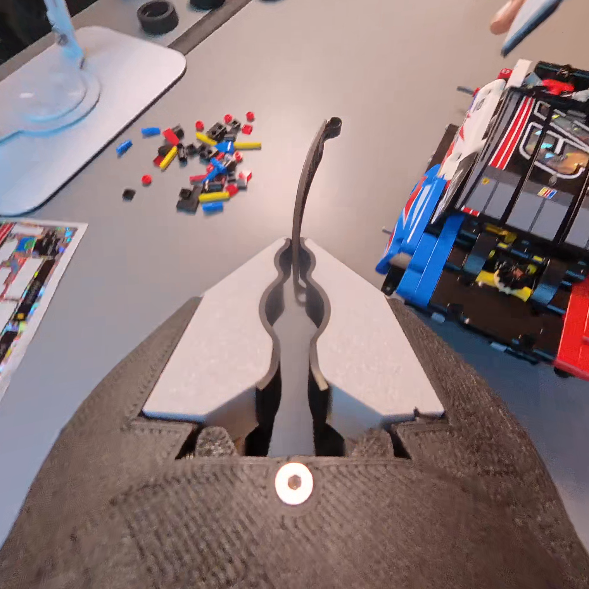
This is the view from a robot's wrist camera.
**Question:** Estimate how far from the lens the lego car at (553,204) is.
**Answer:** That's 145 millimeters.

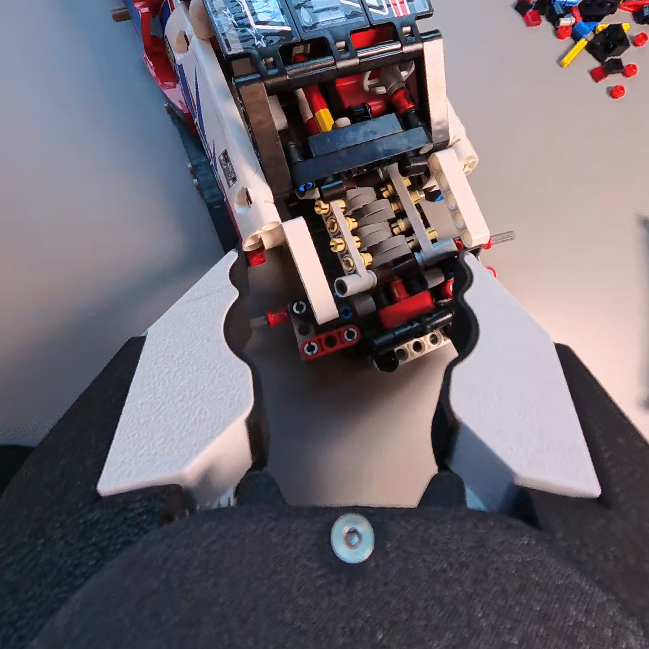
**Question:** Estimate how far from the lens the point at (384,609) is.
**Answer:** That's 47 millimeters.

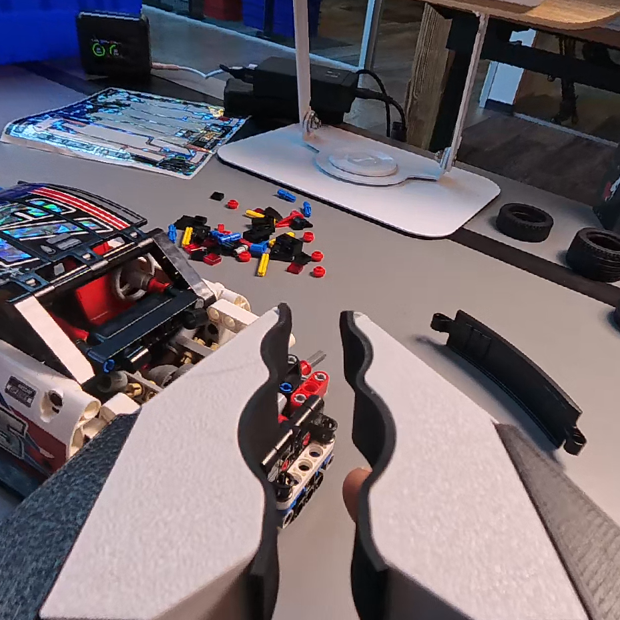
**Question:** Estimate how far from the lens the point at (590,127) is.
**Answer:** That's 3631 millimeters.

